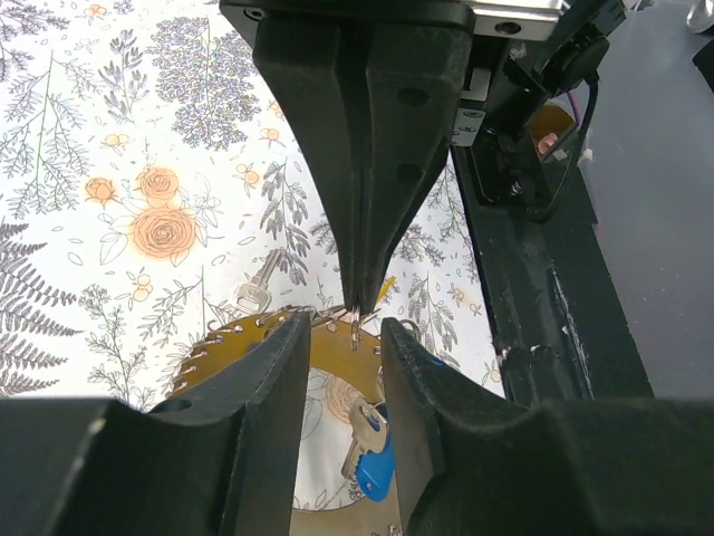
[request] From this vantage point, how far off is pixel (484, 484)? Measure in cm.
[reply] 4.5 centimeters
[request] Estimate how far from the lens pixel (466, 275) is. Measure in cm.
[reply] 34.1 centimeters
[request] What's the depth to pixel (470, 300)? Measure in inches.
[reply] 13.1 inches
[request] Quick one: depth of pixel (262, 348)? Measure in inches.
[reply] 4.3 inches
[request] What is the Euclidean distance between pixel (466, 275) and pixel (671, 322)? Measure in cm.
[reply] 18.6 centimeters
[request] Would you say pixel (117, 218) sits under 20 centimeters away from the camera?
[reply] No
